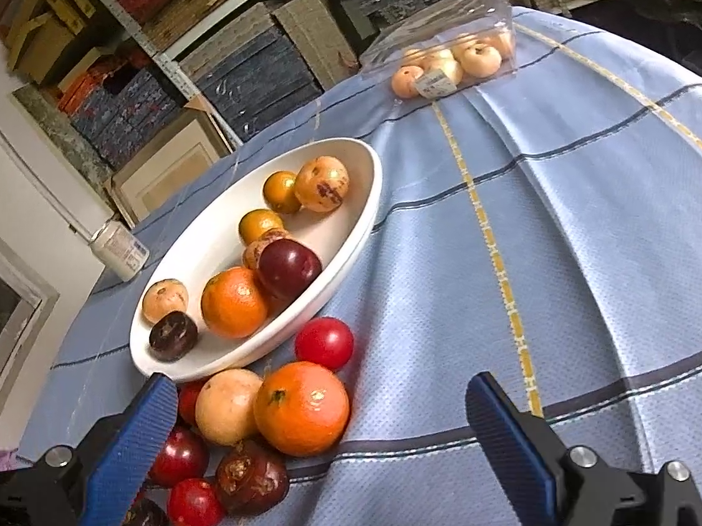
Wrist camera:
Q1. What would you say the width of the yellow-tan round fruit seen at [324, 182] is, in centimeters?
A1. Looks like 4.1 cm.

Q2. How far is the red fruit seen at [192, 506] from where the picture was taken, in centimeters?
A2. It's about 16.4 cm away.

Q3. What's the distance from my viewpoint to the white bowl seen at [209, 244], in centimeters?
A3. It's roughly 39.5 cm from the lens.

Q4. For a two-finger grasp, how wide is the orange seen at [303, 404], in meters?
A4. 0.044 m wide.

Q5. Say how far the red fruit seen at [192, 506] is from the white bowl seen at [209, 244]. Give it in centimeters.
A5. I get 28.2 cm.

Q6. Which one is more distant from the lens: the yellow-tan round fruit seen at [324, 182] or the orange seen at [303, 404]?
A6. The farther one is the yellow-tan round fruit.

